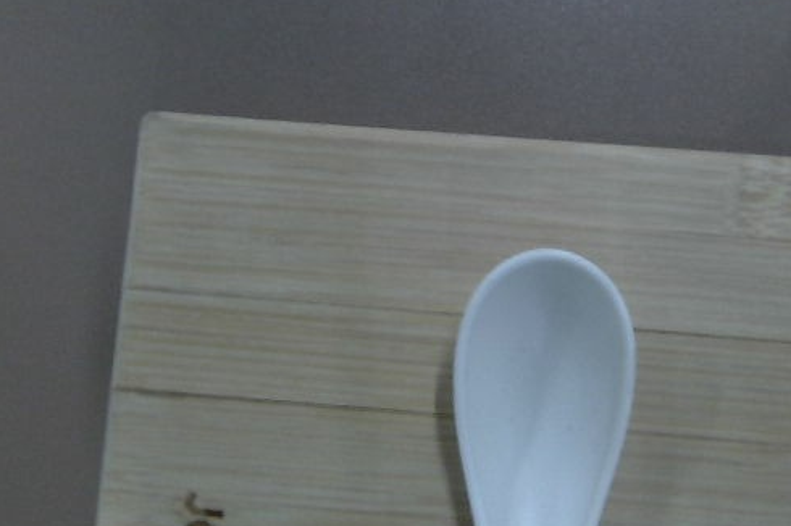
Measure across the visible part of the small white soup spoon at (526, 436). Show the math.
True size ≈ 3.6 cm
Opposite edges: (457, 436), (625, 436)
Size in the image = 625 − 457 = 168 px
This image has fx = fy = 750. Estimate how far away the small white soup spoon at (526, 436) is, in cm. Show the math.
Distance = focal length × true size / size in the image = 750 × 3.6 / 168 = 16.1 cm
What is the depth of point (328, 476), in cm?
16.8
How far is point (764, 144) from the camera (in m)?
0.182
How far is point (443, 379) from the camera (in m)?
0.170
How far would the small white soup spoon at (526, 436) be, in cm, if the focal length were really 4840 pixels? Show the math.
Distance = focal length × true size / size in the image = 4840 × 3.6 / 168 = 103.7 cm
